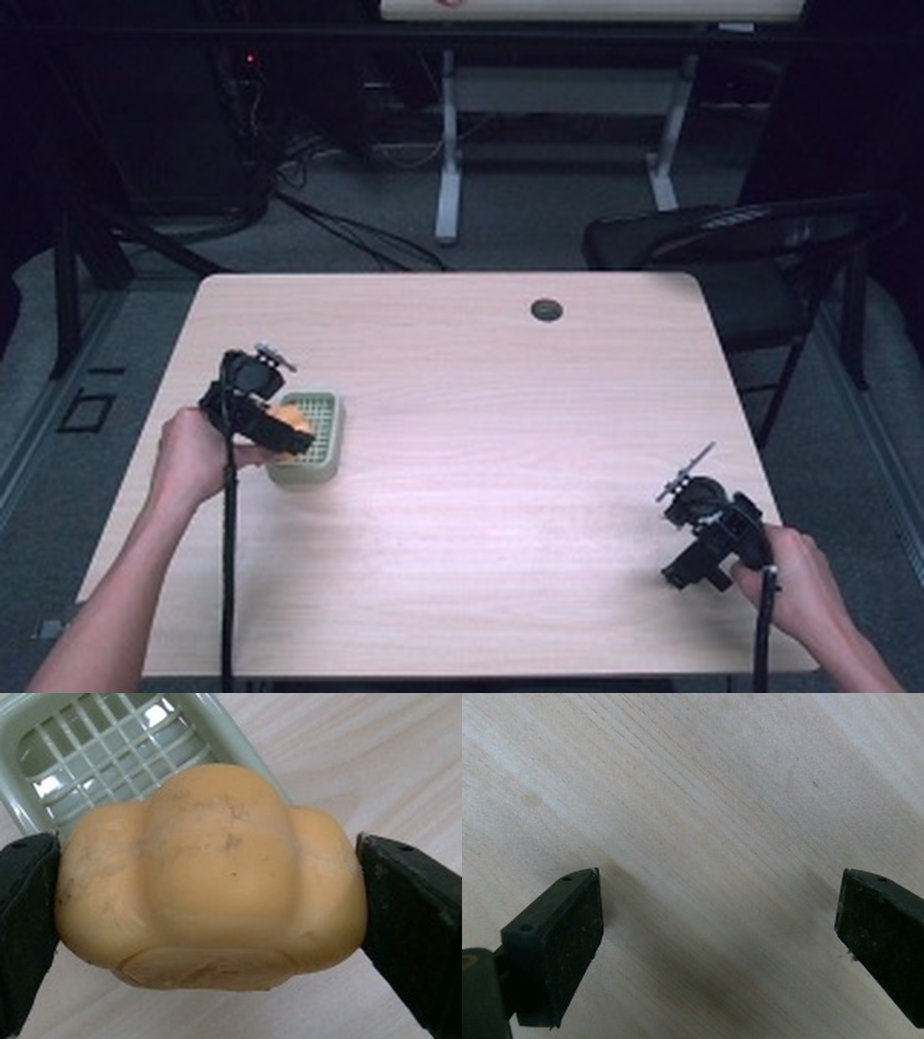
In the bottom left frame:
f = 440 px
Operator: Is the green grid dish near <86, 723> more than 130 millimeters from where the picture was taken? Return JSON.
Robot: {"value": true}
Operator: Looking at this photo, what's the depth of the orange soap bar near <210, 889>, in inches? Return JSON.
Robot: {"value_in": 2.8}
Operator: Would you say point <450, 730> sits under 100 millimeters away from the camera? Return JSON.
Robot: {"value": false}
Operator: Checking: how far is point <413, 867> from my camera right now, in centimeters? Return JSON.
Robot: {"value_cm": 8.6}
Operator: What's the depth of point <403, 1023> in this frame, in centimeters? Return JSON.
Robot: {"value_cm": 18.8}
